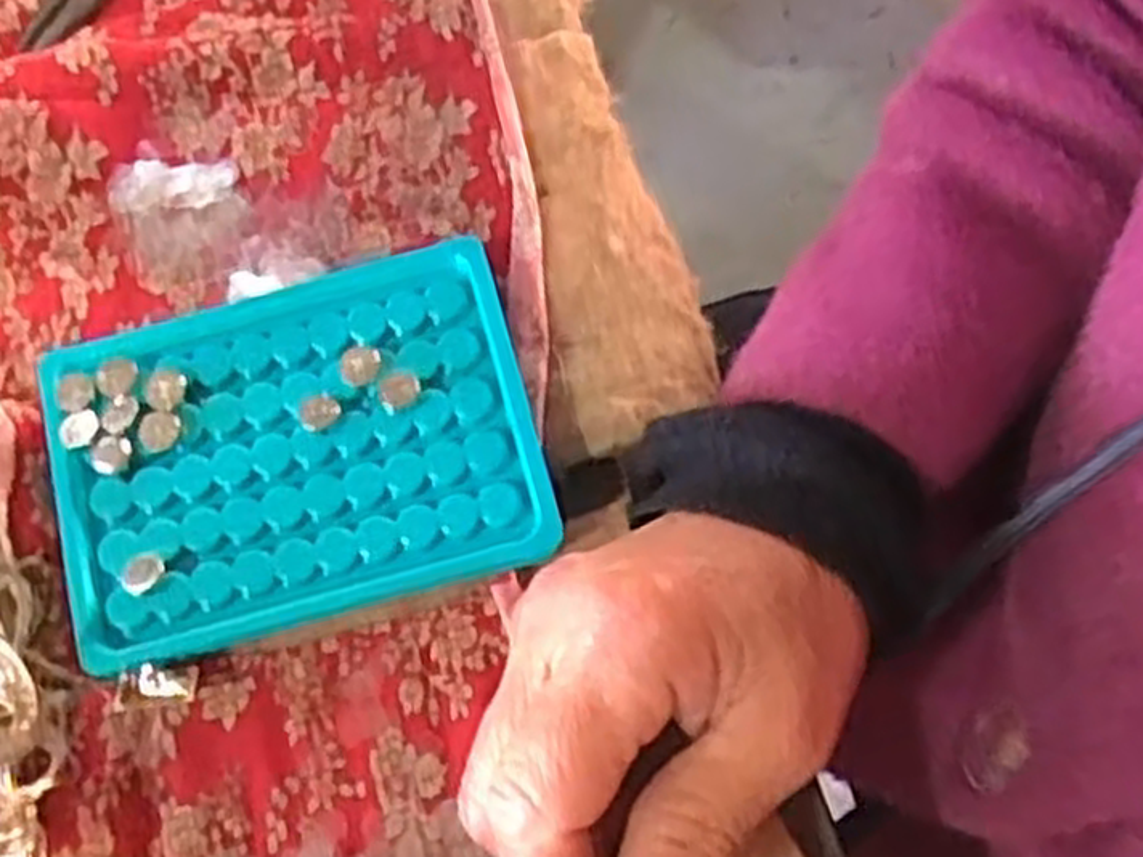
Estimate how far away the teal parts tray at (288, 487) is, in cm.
34.2
